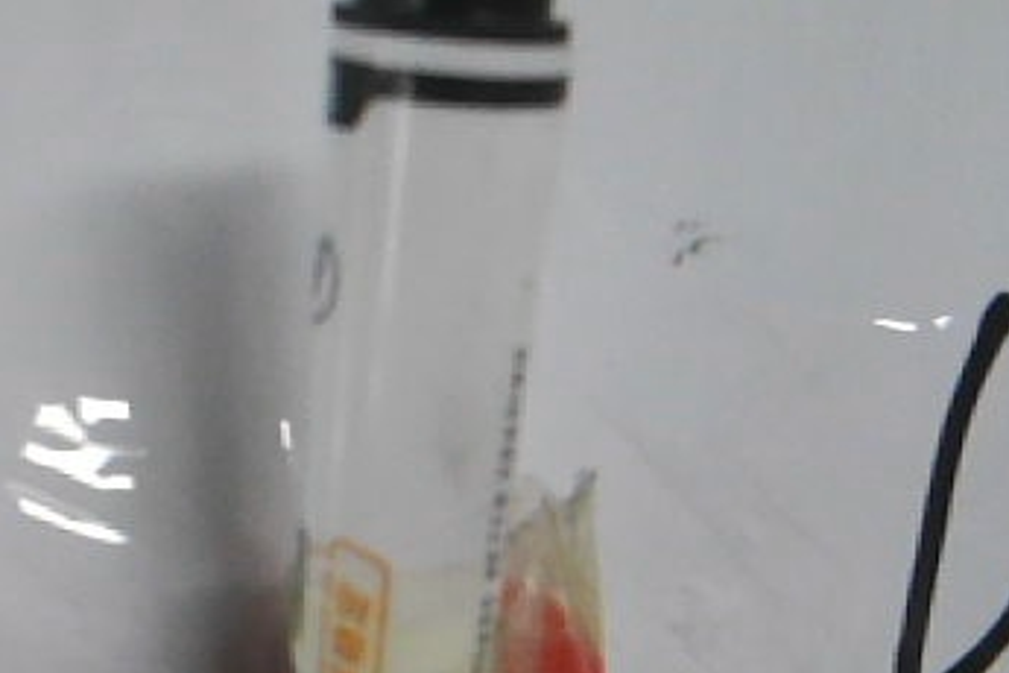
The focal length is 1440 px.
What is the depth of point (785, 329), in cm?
14.0
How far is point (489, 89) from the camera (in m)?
0.082
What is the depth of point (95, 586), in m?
0.121
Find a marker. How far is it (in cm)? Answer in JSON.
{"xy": [448, 62], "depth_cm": 8.1}
